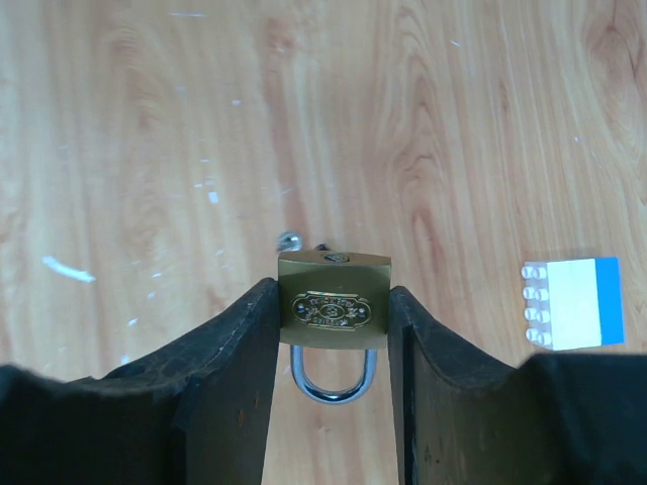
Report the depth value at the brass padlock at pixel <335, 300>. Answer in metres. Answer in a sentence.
The brass padlock at pixel <335, 300> sits about 0.138 m away.
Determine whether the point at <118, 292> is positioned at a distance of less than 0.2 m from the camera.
No
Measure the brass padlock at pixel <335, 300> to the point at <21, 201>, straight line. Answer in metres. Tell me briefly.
Roughly 0.264 m in a straight line.
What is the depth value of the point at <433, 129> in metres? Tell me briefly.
Somewhere near 0.327 m.
